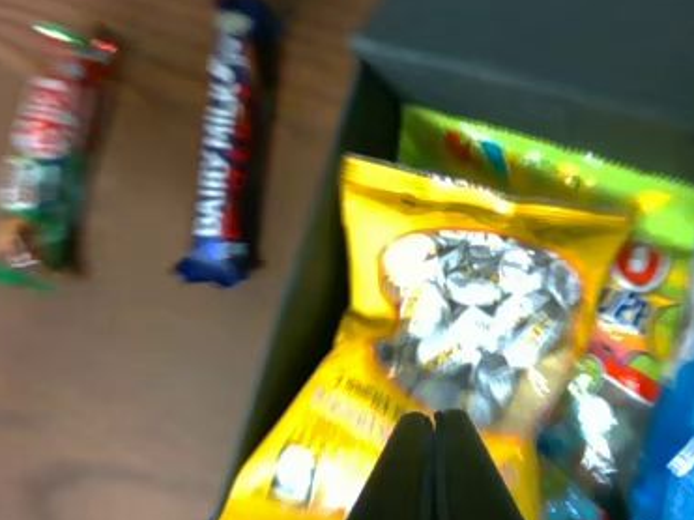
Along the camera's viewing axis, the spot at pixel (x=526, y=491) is 0.210 meters out.
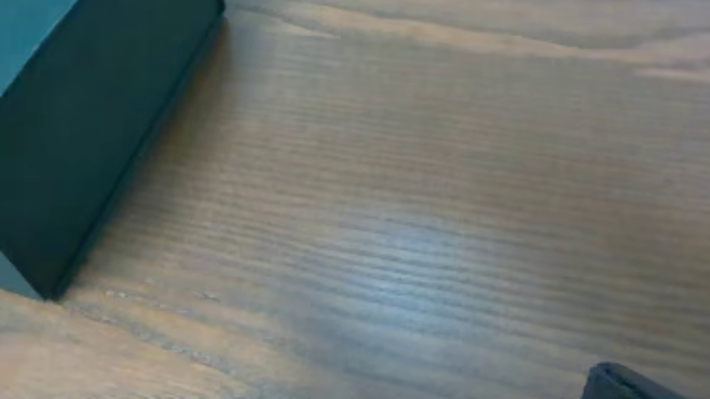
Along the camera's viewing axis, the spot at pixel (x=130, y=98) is 0.245 meters out.
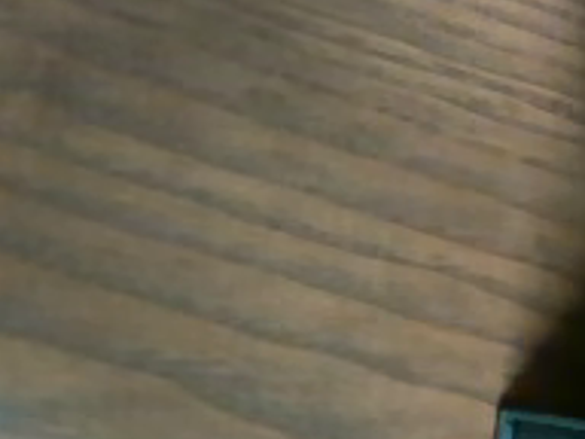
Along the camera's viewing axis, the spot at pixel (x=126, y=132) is 0.212 meters out.
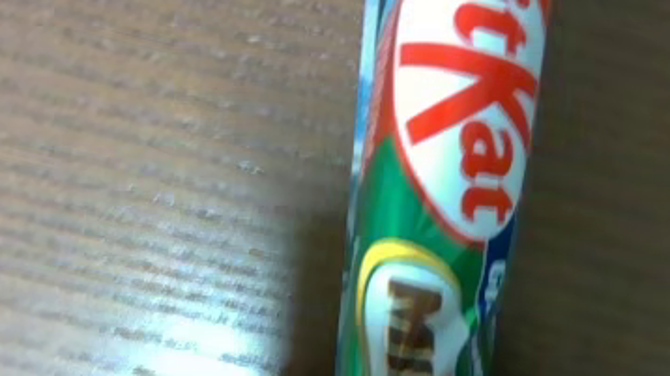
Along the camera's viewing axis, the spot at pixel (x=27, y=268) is 0.104 meters out.
